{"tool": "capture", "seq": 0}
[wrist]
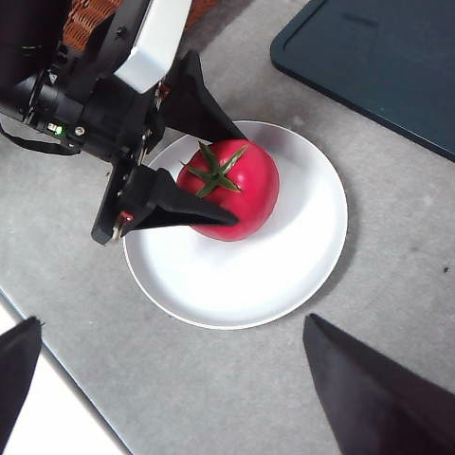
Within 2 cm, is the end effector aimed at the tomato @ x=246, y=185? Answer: no
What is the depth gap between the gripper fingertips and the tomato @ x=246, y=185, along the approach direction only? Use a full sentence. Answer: The tomato @ x=246, y=185 lies ahead of the gripper tips, along the gripper axis, by 19.1 cm.
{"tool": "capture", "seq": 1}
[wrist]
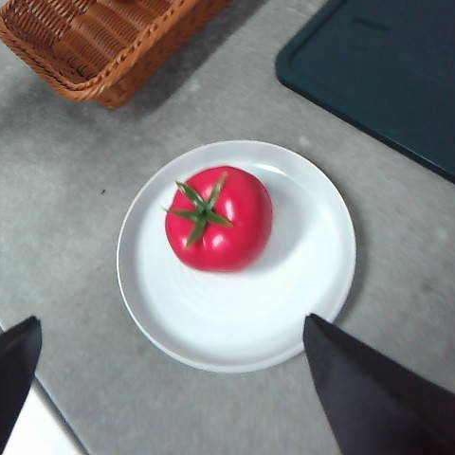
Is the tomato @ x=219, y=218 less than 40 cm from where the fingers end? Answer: yes
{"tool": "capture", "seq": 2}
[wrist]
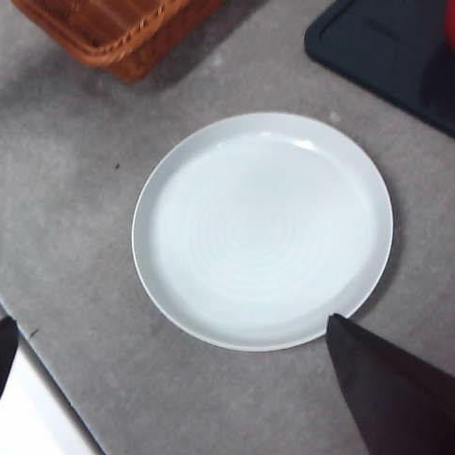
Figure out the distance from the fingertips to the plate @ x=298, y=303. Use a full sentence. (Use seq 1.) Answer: From the fingertips, the distance to the plate @ x=298, y=303 comes to 21.5 cm.
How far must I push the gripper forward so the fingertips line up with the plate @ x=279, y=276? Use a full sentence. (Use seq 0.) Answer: Moving straight along its axis, the tool tip reaches the level of the plate @ x=279, y=276 after 19.6 cm.
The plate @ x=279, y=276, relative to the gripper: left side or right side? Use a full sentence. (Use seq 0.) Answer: Relative to the end effector, the plate @ x=279, y=276 falls on the right.
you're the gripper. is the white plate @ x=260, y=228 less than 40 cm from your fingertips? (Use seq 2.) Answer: yes
